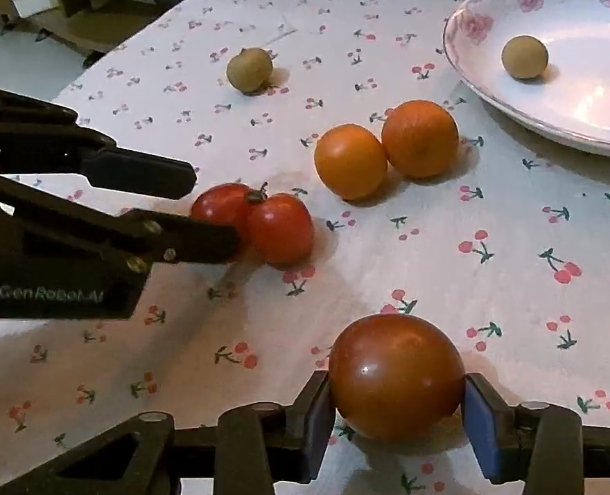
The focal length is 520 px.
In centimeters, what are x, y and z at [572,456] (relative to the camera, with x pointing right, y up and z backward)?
(4.1, -3.4, -6.9)

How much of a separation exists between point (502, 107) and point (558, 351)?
0.340ft

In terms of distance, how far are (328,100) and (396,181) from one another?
0.08m

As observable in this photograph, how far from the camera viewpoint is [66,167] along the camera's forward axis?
199 mm

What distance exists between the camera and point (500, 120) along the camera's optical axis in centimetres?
23.5

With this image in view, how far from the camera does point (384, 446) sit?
0.16 m

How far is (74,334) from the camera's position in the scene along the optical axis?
8.68 inches

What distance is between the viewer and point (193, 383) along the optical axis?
19.3 cm

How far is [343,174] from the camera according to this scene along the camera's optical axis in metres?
0.22

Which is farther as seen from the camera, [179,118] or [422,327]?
[179,118]

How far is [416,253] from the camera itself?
0.670 feet

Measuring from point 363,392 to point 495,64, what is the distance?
20.8 centimetres

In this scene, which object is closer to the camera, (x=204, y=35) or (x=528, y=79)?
(x=528, y=79)

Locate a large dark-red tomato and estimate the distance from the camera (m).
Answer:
(394, 374), 0.120 m

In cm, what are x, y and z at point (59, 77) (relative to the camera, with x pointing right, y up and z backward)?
(-55.4, 36.5, -99.8)

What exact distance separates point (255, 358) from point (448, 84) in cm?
17.8

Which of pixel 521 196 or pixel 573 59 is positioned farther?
pixel 573 59

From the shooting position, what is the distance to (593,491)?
0.12m
